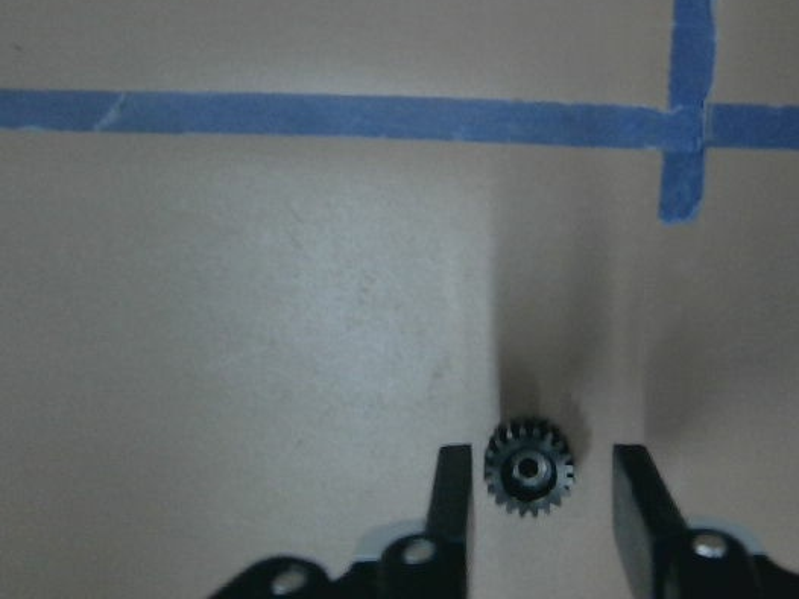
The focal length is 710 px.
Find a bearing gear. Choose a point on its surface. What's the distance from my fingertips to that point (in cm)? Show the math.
Where the fingertips would meet: pixel (541, 488), depth ≈ 16.0 cm
Bearing gear: pixel (527, 473), depth ≈ 17.3 cm
Forward = object depth - fingertip depth = 17.3 - 16.0 = 1.3 cm
Right of the fingertips ≈ -0.2 cm
Down from the fingertips ≈ 0.1 cm
Distance = √(forward² + right² + down²) = √(1.3² + (-0.2)² + 0.1²) = 1.3 cm
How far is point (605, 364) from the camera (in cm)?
17.3
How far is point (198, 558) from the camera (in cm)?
19.2
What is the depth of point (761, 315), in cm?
16.8
